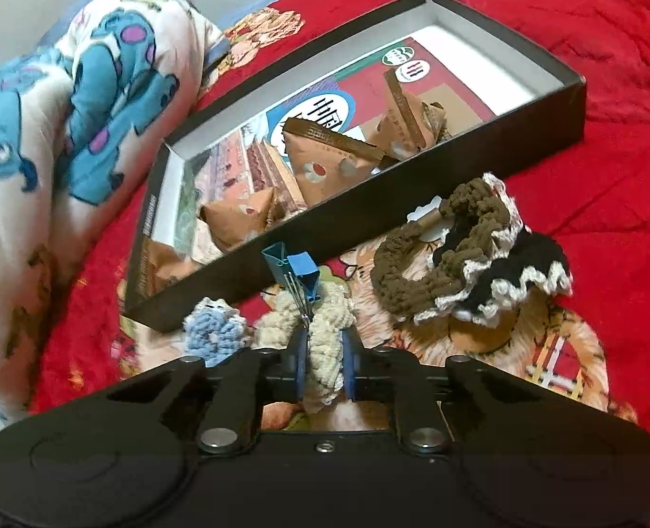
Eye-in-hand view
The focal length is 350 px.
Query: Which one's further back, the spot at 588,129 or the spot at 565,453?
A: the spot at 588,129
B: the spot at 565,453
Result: A: the spot at 588,129
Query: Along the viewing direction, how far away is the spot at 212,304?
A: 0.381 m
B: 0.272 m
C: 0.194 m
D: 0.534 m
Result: C: 0.194 m
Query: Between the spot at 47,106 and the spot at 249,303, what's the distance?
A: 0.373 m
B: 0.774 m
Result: A: 0.373 m
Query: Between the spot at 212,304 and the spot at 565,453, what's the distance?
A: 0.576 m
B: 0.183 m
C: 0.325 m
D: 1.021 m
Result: B: 0.183 m
